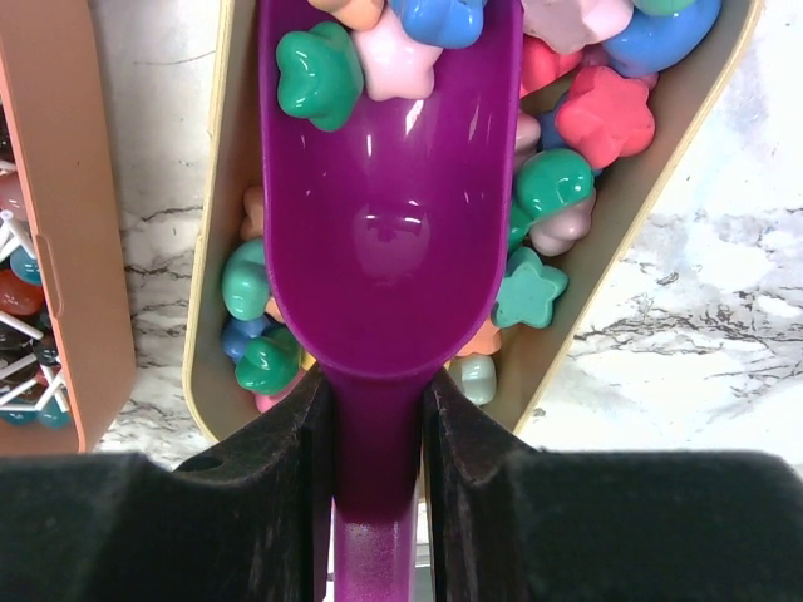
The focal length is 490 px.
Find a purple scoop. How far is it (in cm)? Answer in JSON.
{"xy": [389, 213], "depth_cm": 13.6}
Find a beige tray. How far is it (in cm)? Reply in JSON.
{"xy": [653, 188], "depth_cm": 11.1}
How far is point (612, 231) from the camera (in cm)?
12.2
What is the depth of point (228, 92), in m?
0.108
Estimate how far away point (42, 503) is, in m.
0.032
